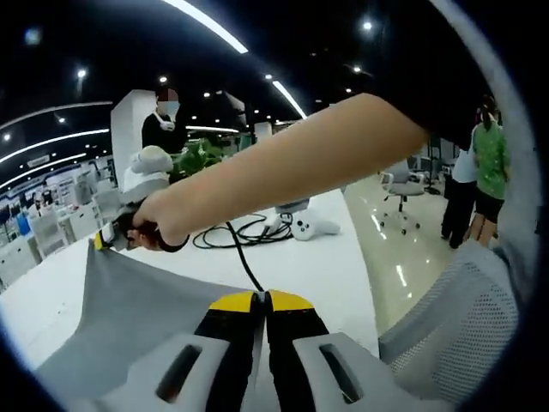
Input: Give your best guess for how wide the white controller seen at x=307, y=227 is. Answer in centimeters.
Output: About 6.4 cm across.
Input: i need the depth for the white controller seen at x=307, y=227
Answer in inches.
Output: The depth is 18.7 in.
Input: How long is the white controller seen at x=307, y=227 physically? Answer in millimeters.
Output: It's 103 mm long.
